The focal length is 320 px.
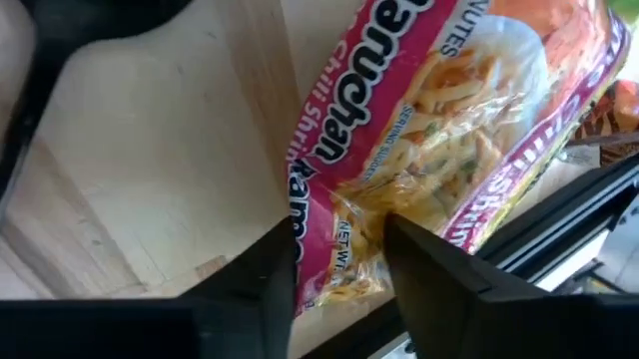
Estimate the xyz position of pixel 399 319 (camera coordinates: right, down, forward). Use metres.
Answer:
(0.050, 0.087, 0.199)

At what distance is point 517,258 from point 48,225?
0.263 m

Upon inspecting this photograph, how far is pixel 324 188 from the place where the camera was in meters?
0.085

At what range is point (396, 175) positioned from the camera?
0.285 ft

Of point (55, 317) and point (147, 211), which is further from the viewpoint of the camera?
point (147, 211)

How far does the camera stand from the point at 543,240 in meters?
0.239

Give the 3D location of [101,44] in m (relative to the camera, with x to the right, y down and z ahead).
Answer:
(-0.055, -0.034, 0.082)

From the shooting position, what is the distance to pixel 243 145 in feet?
0.372

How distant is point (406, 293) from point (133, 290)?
9.6cm

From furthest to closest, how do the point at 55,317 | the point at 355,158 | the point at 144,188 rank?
the point at 144,188, the point at 355,158, the point at 55,317

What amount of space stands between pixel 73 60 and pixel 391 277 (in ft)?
0.341

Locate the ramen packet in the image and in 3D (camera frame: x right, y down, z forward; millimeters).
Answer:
(438, 130), at (31, -12, 82)

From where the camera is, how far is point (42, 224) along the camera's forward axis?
0.093 m

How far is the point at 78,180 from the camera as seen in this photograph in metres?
0.093

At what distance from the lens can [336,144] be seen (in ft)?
0.265

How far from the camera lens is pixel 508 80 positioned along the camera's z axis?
81mm

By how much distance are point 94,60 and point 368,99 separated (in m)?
0.071

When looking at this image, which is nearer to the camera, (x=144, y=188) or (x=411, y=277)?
(x=411, y=277)
